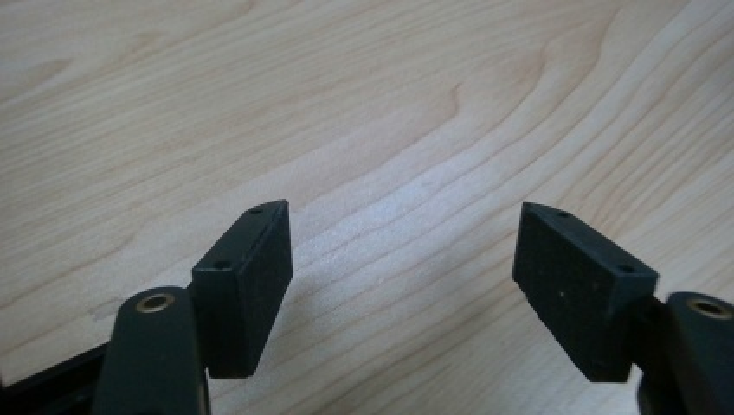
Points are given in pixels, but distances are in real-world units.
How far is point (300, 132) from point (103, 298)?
3.27 inches

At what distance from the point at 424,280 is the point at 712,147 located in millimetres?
135

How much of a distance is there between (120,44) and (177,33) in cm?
2.4

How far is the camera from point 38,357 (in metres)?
0.101

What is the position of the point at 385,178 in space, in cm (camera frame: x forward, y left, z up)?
(13.4, -0.6, 1.0)

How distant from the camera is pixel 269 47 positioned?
16.5 cm

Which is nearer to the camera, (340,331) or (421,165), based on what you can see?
(340,331)

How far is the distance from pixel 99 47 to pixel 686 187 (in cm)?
24.4

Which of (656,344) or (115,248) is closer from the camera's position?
(656,344)

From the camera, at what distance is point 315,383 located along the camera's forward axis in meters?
0.101

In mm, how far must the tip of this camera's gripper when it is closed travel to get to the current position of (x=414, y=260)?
13

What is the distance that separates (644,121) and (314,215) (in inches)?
5.61

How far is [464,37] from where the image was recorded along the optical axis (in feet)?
0.577

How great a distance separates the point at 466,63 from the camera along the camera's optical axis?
0.547 ft

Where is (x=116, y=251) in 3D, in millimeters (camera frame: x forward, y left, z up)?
(116, 78, -14)

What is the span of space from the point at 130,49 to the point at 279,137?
0.271ft

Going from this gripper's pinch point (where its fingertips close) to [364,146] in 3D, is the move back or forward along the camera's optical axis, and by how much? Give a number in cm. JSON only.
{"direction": "forward", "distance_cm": 2.7}

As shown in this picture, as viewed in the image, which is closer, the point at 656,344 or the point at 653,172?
the point at 656,344

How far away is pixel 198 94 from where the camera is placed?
0.491 ft

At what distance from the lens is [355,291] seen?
0.374 ft

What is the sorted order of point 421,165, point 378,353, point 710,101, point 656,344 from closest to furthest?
point 656,344 < point 378,353 < point 421,165 < point 710,101

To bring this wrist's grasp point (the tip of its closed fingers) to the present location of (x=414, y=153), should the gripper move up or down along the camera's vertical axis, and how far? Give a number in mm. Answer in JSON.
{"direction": "up", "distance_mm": 28}

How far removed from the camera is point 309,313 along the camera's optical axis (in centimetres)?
11.0

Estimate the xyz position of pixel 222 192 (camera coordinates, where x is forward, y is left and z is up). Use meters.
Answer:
(0.129, 0.050, 0.005)

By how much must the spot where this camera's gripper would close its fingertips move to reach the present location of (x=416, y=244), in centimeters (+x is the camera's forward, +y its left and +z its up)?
(0.9, -0.6, -0.5)

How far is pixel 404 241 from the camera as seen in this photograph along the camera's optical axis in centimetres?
12.3

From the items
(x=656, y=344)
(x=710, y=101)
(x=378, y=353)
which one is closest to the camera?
(x=656, y=344)
